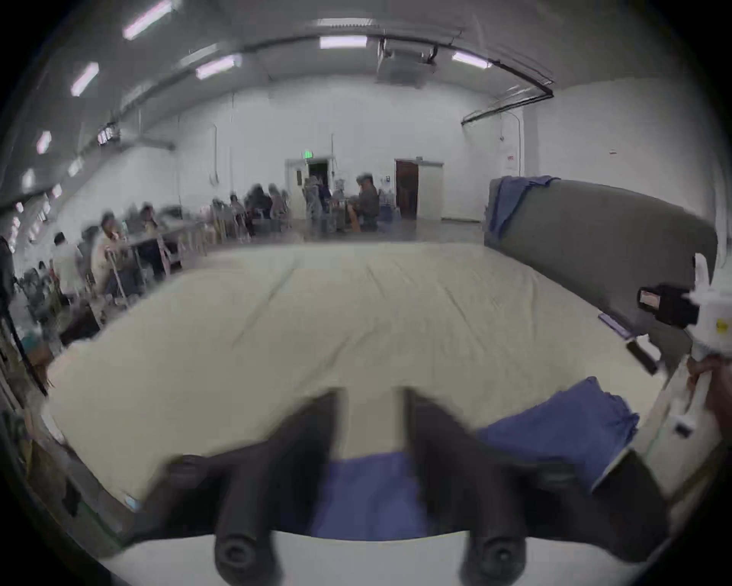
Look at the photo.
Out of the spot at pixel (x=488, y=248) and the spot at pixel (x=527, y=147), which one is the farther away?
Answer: spot at pixel (x=527, y=147)
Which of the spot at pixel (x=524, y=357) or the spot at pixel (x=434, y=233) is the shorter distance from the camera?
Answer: spot at pixel (x=524, y=357)
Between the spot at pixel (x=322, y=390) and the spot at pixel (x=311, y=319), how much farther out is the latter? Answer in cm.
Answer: 20.5
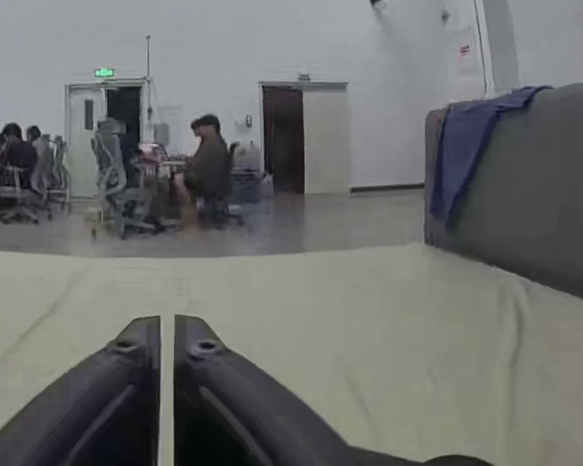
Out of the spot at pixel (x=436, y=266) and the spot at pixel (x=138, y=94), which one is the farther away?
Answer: spot at pixel (x=138, y=94)
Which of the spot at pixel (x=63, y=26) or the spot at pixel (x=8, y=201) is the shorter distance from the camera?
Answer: spot at pixel (x=8, y=201)
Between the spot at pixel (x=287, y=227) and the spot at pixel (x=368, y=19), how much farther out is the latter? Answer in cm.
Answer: 264.8
